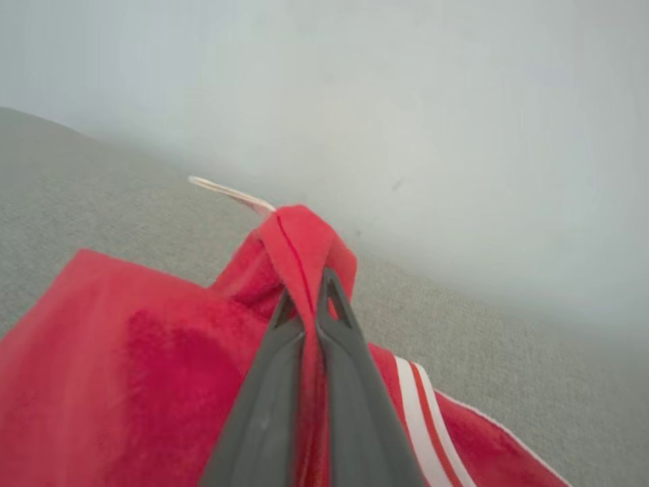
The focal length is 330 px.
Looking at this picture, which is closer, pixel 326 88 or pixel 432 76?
pixel 432 76

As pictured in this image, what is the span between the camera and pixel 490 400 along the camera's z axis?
17.6 cm

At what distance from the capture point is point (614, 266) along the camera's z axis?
0.329 m

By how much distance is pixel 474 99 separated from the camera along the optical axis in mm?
316

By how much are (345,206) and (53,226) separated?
0.302 m

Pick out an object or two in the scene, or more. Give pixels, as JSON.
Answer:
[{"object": "garment", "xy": [129, 378]}]

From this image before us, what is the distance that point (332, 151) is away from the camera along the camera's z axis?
40.6cm

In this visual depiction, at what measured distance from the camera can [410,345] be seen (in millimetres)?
202

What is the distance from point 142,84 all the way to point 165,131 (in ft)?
0.218

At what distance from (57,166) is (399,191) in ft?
1.192

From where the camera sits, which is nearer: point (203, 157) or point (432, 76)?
point (432, 76)

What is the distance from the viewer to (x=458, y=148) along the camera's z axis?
343 mm

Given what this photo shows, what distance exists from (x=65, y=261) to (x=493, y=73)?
0.374 meters

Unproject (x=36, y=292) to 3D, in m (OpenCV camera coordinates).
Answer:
(-0.182, 0.031, 0.203)

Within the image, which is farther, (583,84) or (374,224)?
(374,224)

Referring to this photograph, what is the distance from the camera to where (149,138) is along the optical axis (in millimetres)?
533

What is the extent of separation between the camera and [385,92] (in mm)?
347

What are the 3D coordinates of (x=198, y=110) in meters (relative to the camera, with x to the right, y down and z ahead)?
(-0.172, -0.181, 0.463)
